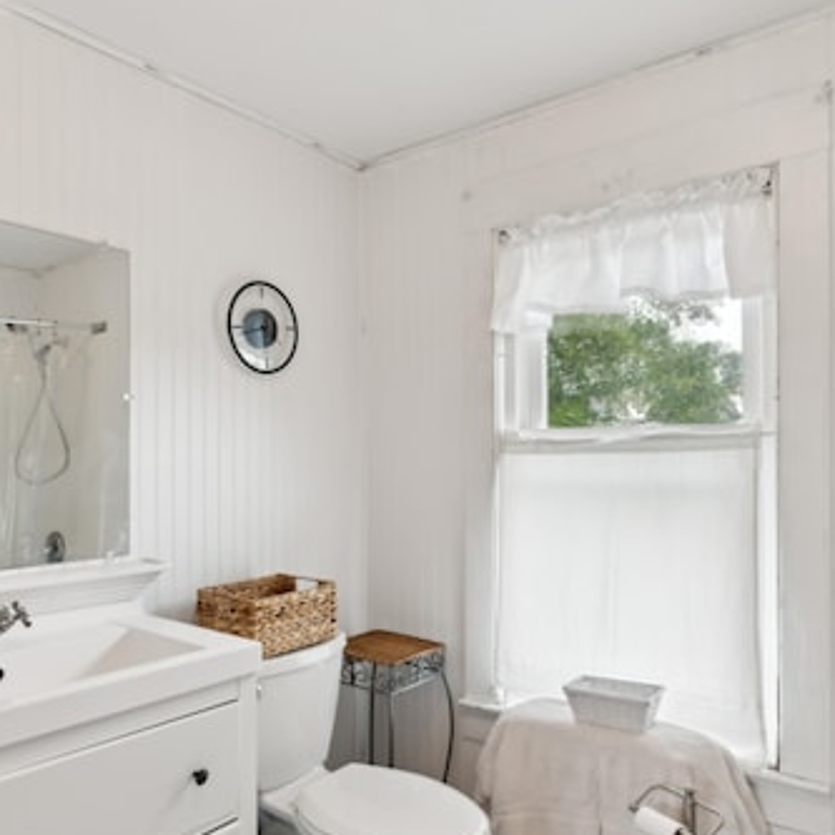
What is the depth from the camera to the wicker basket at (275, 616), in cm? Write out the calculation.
Edges: (195, 622), (338, 596)
Physical size across the line of sight ≈ 39.0 cm
Size in the image = sqrt((338 - 195)^2 + (622 - 596)^2) = 145 px
Focal length ≈ 720 px
Distance from the camera = focal length * physical size / size in the image = 720 * 39.0 / 145 = 193.7 cm
